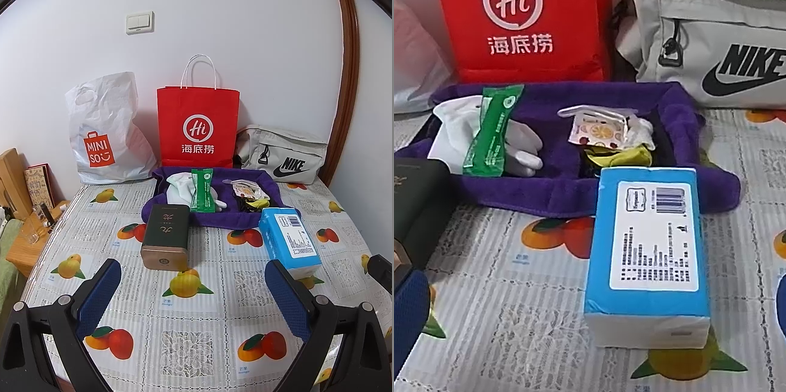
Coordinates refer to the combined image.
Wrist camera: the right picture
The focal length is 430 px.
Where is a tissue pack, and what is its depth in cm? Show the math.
Position in the image: (651, 244)
Endpoints: (590, 259), (705, 259)
Size in pixels = 705 - 590 = 115 px
Real size ≈ 8.8 cm
Distance = focal length · real size / size in pixels = 430 · 8.8 / 115 = 32.9 cm
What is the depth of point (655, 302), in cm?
28.3
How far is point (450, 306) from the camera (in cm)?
35.1
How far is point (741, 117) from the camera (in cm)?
57.0
